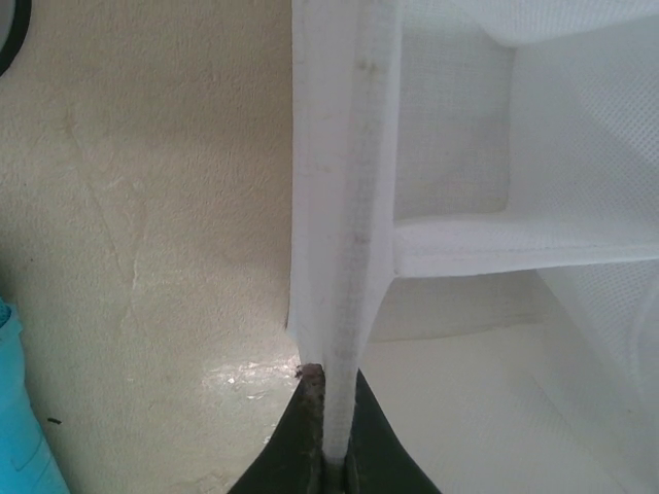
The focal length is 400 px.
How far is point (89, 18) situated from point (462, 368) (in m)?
0.196

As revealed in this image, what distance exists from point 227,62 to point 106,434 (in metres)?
0.155

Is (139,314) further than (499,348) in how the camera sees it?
No

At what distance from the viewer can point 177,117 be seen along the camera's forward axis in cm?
13.6

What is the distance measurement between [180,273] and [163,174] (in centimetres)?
3.7

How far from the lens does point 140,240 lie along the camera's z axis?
146 mm

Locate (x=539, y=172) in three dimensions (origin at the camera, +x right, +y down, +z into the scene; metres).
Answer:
(0.085, -0.029, 0.159)

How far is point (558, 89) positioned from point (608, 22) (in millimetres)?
24

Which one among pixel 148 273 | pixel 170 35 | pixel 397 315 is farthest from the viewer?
pixel 397 315

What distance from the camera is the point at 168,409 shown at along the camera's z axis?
0.547 ft

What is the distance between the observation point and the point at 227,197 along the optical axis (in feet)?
0.482

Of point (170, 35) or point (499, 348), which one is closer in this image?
point (170, 35)

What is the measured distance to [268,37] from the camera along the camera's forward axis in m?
0.134

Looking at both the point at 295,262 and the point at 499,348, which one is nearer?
the point at 295,262

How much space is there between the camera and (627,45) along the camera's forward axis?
5.34 inches

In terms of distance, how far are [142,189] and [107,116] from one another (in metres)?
0.026

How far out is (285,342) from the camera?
168 millimetres

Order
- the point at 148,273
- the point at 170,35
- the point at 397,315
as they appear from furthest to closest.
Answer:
1. the point at 397,315
2. the point at 148,273
3. the point at 170,35

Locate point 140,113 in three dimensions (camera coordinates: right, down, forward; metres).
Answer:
(-0.062, -0.044, 0.134)

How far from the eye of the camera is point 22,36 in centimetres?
12.1

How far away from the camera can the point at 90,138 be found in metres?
0.133

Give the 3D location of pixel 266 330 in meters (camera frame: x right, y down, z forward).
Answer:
(-0.024, 0.035, 0.164)

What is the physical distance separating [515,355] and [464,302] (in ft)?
0.134
